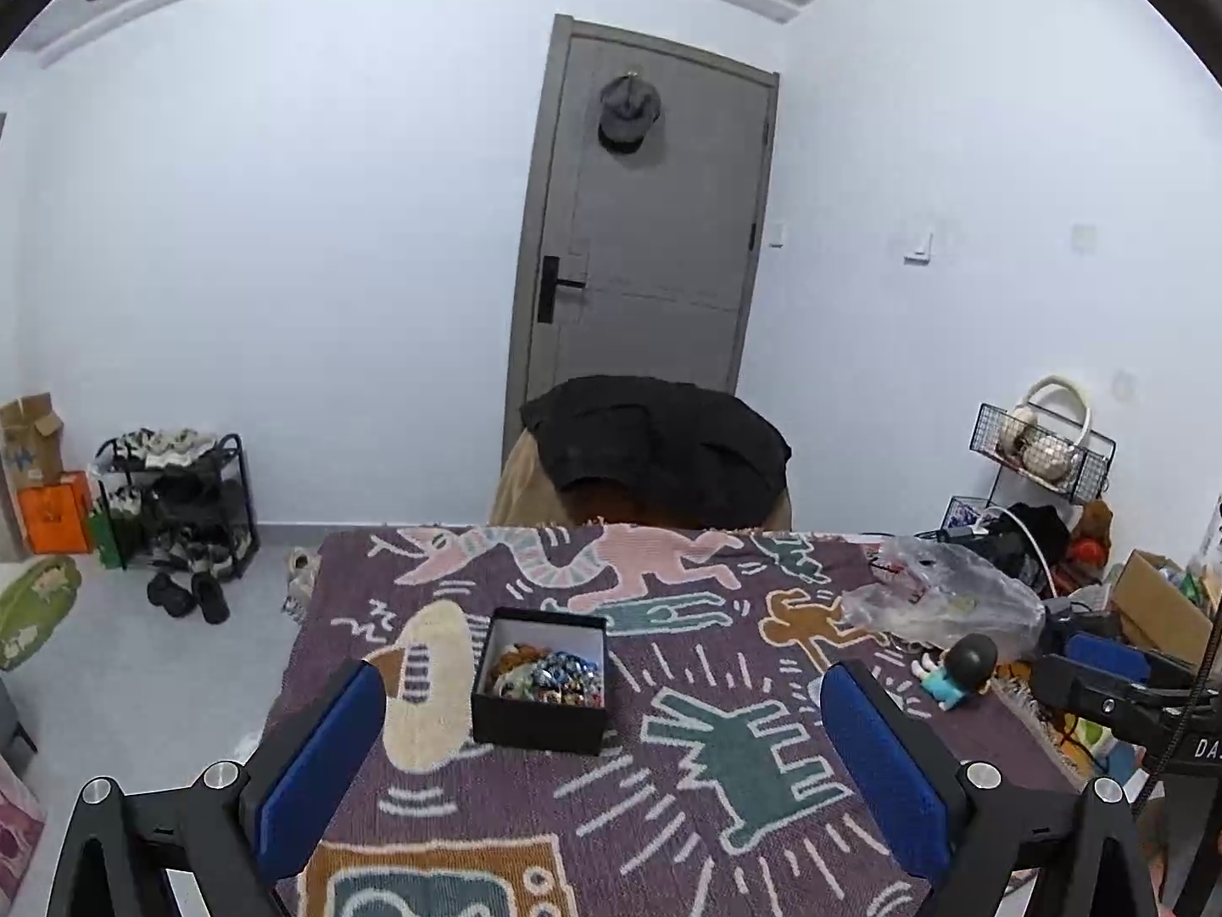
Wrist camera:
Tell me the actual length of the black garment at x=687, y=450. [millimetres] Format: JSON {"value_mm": 485}
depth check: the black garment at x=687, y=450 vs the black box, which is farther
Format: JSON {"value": "black garment"}
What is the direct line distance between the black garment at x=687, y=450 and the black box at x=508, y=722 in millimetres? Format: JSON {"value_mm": 631}
